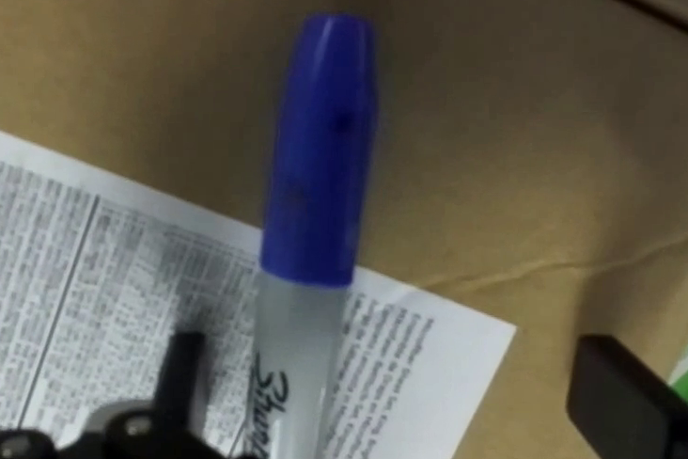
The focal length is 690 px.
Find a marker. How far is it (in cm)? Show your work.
Location: (327, 114)
Opposite edges: (262, 242), (355, 255)
Apparent span = √((355 - 262)² + (255 - 242)²) = 94 px
True span ≈ 1.9 cm
Distance from the camera = focal length × true span / apparent span = 690 × 1.9 / 94 = 13.9 cm
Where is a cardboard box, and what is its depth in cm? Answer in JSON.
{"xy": [602, 86], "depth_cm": 14.9}
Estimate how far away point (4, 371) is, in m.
0.153
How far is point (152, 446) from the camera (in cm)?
10.9
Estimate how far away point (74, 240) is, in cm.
14.7
